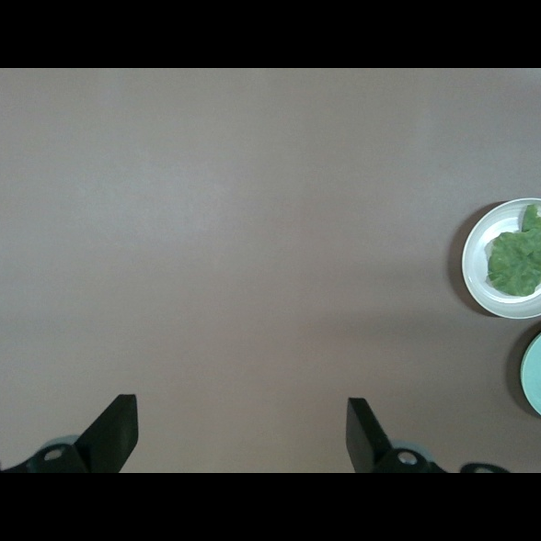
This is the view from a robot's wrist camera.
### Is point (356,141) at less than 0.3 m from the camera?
No

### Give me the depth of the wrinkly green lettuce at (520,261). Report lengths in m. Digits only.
0.591

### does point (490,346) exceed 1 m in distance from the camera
No

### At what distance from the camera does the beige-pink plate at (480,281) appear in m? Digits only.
0.605

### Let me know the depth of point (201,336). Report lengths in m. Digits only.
0.641

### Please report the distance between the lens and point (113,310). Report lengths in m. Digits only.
0.640

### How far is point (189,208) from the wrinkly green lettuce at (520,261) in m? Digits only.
0.561

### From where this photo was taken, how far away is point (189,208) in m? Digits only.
0.616

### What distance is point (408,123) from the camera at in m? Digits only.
0.592

